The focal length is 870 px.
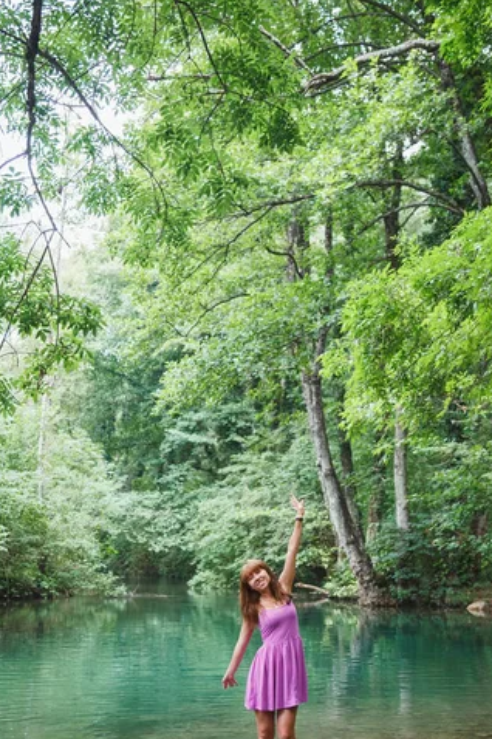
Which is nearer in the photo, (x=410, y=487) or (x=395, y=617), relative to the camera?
(x=395, y=617)

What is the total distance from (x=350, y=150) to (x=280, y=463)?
15517 mm

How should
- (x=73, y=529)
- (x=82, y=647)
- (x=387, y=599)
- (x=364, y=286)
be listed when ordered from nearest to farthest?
1. (x=364, y=286)
2. (x=82, y=647)
3. (x=387, y=599)
4. (x=73, y=529)

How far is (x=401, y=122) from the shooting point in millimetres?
13718

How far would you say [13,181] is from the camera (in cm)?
637

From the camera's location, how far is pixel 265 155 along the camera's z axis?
59.7 feet

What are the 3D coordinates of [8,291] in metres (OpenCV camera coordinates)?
(-1.77, -0.58, 6.51)

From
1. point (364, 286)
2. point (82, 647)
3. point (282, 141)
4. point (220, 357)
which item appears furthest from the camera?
point (220, 357)

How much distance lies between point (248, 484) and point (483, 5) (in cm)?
2093

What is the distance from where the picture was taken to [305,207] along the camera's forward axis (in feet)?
54.9

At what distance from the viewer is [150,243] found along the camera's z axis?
8.32m

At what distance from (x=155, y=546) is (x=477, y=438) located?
15.9 meters

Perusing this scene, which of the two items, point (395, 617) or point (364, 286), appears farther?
point (395, 617)

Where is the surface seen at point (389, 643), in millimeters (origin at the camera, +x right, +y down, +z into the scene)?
(2375, 4559, 14302)

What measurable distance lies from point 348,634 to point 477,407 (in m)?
5.76

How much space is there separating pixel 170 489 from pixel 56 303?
3029 centimetres

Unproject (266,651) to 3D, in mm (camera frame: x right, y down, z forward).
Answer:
(145, 1960, 5989)

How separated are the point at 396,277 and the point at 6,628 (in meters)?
10.8

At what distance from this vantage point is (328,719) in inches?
311

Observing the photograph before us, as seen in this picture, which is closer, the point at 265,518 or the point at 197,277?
the point at 197,277

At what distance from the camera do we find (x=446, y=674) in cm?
1088

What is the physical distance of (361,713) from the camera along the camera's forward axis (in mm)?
8230

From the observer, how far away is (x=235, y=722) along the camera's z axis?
7.92m
